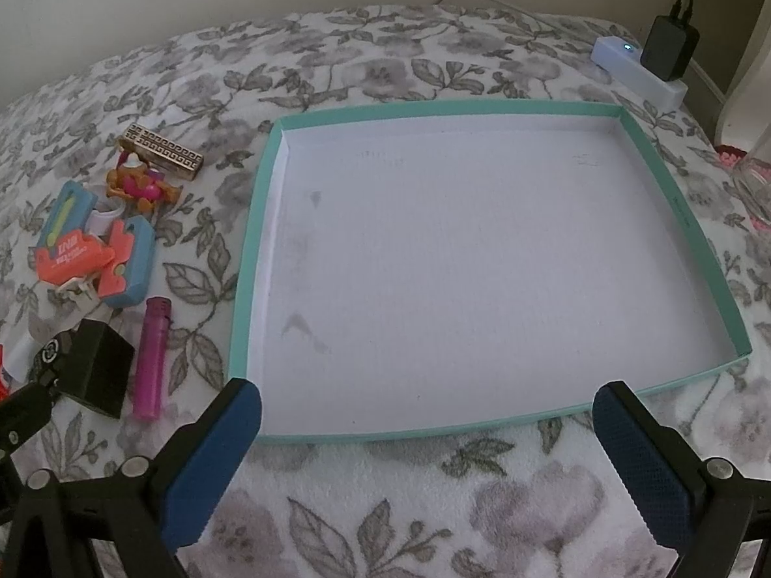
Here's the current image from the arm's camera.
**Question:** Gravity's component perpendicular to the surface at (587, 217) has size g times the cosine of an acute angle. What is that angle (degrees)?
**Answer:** 0

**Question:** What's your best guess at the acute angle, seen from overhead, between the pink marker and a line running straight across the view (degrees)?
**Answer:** 85

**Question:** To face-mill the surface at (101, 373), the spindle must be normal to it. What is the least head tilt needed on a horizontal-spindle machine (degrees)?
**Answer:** 2

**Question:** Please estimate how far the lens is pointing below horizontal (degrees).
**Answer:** 61

